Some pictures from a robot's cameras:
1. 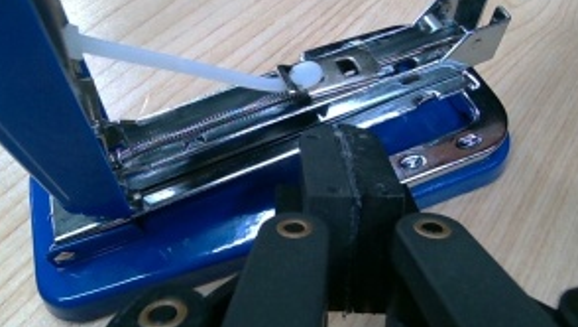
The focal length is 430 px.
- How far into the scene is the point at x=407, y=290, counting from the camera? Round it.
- 6 cm.
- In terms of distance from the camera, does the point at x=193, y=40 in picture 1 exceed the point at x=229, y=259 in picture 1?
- Yes.
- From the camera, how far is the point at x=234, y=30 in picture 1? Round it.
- 16 cm.
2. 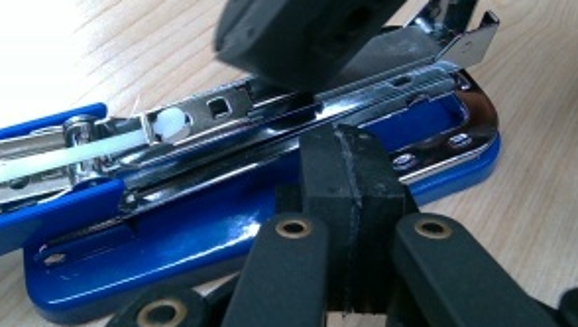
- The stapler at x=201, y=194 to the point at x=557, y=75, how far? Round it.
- 13 cm.
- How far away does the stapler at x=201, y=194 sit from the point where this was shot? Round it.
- 10 cm.
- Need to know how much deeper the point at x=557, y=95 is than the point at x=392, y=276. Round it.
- 8 cm.
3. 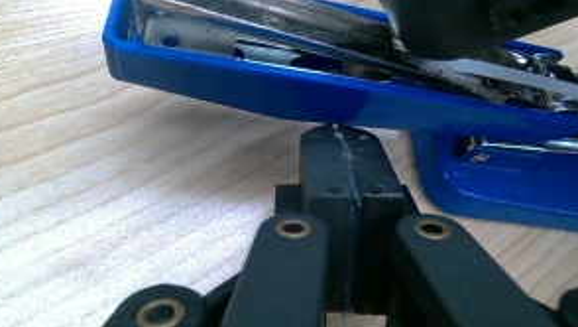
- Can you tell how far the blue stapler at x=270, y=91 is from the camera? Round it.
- 9 cm.
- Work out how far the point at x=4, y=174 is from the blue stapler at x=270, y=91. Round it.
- 7 cm.
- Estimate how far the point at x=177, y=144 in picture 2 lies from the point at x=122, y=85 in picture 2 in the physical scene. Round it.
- 7 cm.
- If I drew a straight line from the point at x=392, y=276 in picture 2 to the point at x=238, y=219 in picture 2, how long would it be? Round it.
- 5 cm.
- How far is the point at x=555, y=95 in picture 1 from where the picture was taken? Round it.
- 14 cm.
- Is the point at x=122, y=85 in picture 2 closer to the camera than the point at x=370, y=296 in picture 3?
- No.
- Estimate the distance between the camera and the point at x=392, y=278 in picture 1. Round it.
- 7 cm.
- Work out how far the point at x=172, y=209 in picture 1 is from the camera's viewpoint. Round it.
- 11 cm.
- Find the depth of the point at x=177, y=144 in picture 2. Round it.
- 10 cm.
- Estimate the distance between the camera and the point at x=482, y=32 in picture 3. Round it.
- 8 cm.
